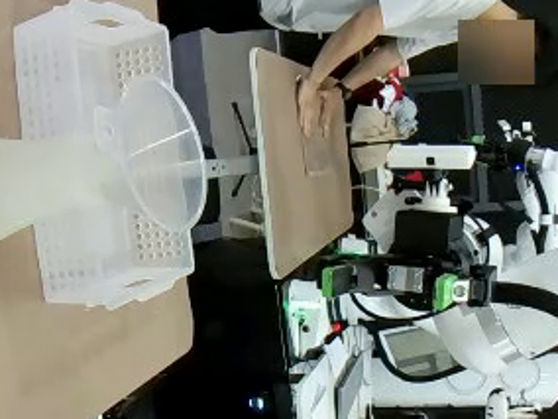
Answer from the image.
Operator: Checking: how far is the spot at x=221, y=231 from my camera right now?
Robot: Approximately 3.17 m
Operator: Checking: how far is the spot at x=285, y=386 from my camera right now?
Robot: Approximately 2.79 m
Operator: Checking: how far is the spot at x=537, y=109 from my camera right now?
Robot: Approximately 4.77 m
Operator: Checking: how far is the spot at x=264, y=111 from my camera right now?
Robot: Approximately 1.85 m
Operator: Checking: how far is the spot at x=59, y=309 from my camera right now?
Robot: Approximately 0.68 m
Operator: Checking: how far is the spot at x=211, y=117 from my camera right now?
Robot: Approximately 3.74 m
